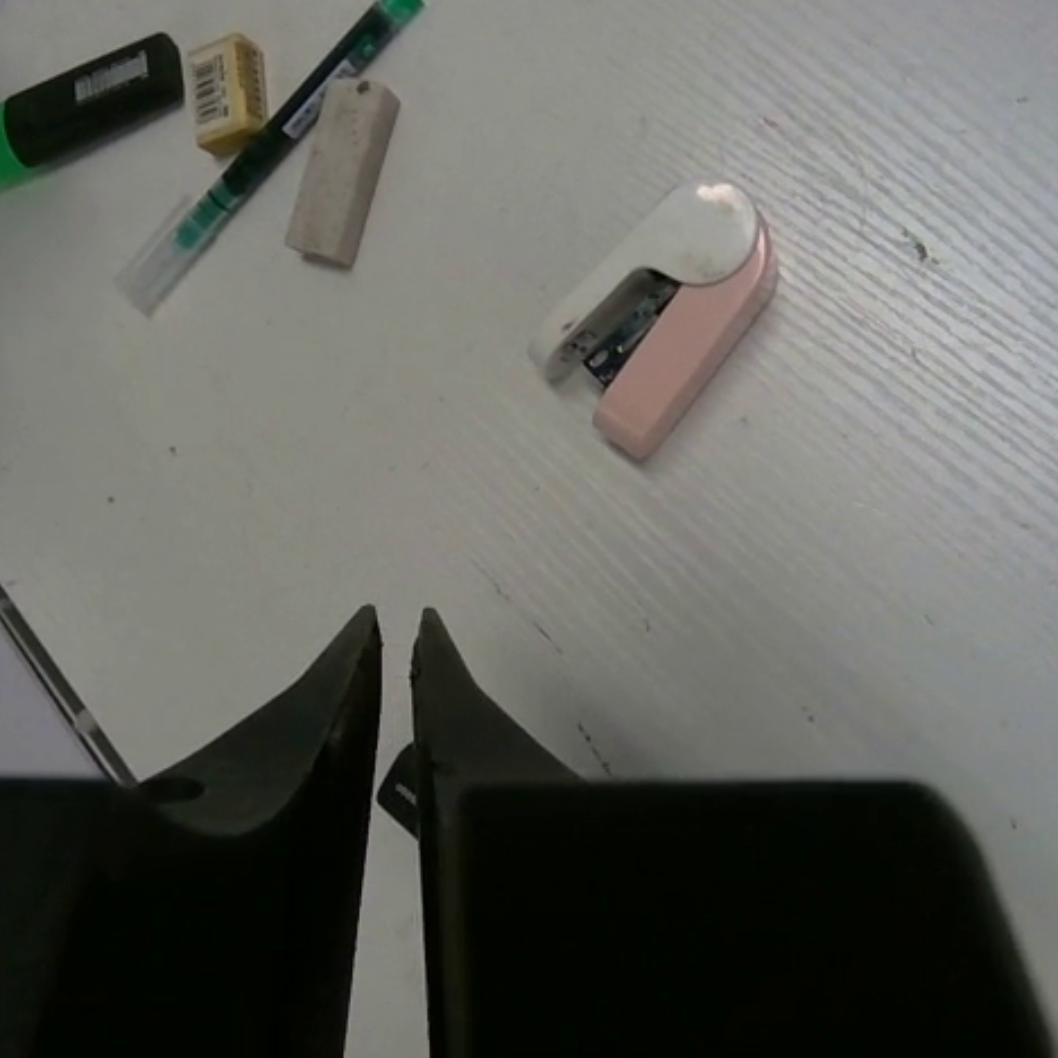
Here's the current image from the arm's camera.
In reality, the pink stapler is 3.8 cm wide.
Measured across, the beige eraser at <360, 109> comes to 2.2 cm.
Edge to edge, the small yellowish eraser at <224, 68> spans 2.6 cm.
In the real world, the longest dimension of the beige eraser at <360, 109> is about 5.6 cm.
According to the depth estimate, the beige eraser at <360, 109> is 26.9 cm from the camera.
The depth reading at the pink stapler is 21.7 cm.
